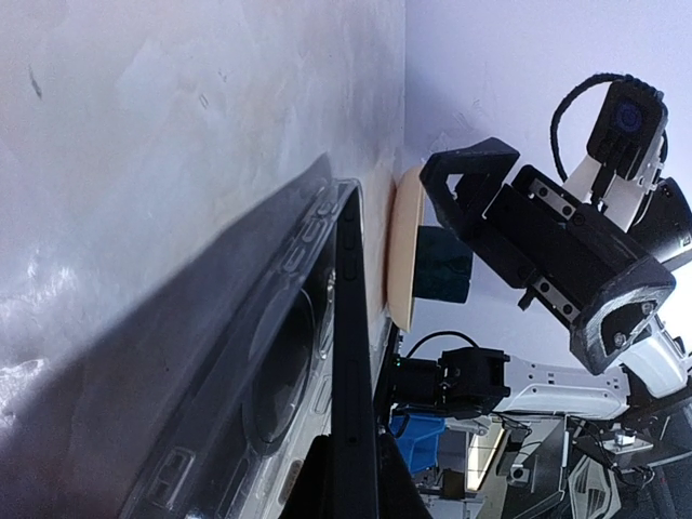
Find the phone and give the pixel. Answer 'not visible' if you can't see it.
(354,324)
The case near (243,400): more than 4 cm from the lens or not? Return a boolean. Answer 'not visible' if you can't see it.
True
